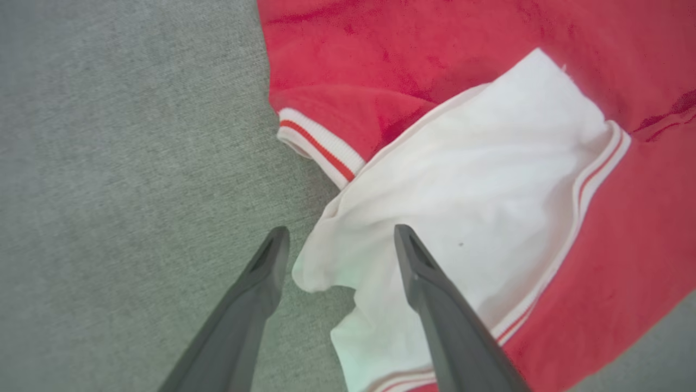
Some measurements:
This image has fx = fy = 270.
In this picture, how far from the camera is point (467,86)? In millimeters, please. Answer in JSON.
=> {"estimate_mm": 123}
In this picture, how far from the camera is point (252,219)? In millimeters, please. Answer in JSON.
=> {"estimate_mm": 125}
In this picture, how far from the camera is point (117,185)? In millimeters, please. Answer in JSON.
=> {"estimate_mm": 123}
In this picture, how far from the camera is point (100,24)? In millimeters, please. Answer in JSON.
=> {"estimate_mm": 125}
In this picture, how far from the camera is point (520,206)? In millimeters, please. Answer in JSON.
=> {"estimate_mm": 118}
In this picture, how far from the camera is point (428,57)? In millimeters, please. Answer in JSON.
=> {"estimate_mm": 124}
